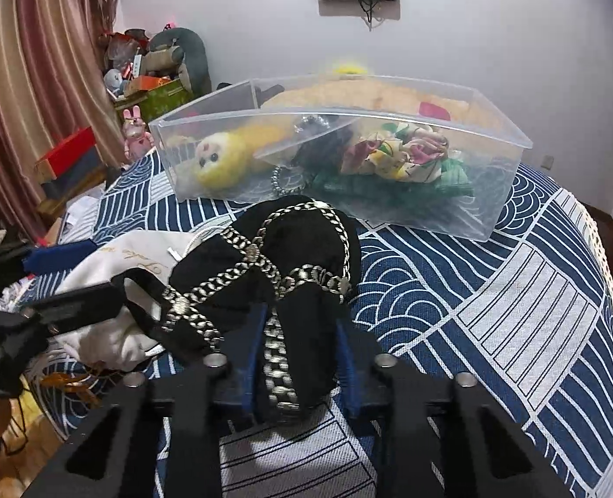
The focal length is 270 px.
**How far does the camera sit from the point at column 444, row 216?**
Maybe 14.5 cm.

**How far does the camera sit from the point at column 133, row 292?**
Maybe 11.7 cm.

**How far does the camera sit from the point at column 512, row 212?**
Maybe 14.7 cm.

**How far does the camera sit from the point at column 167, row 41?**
Maybe 113.5 cm.

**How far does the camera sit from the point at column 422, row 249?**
Maybe 14.7 cm.

